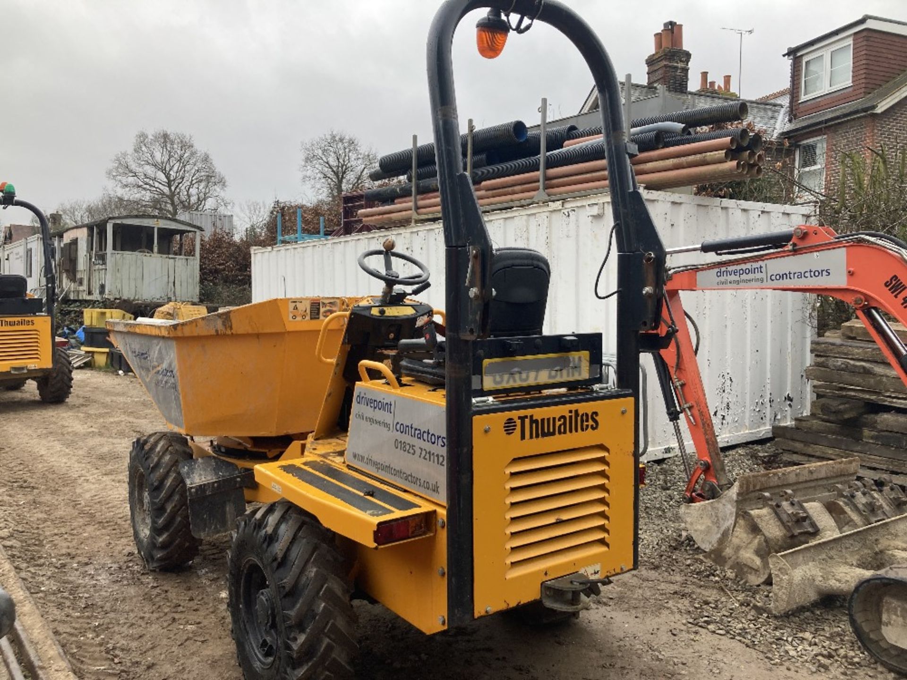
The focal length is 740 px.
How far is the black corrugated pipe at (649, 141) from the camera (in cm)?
700.4
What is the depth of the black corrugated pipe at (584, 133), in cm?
847.7
